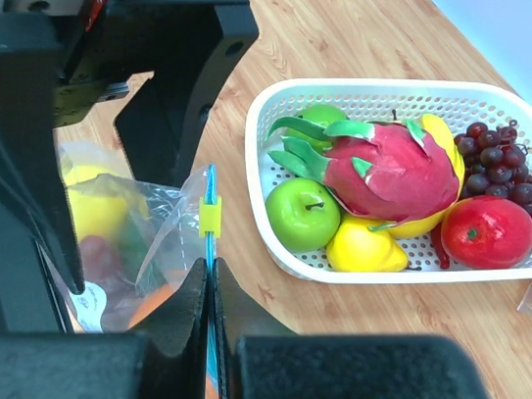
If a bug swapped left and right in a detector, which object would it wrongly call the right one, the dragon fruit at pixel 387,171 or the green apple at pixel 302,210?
The green apple
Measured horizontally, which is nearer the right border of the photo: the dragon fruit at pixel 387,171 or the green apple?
The dragon fruit
